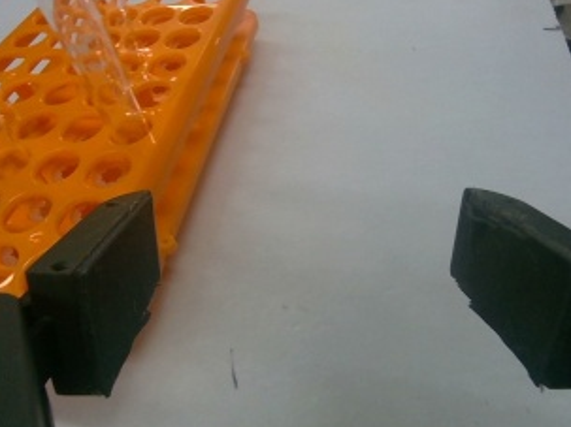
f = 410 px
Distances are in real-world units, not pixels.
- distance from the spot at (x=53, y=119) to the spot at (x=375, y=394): 0.17 metres
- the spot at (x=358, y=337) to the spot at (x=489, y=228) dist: 0.08 metres
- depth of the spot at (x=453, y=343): 0.15 metres
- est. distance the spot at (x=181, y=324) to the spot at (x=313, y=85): 0.16 metres
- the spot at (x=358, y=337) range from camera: 0.16 metres
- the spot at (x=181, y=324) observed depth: 0.16 metres
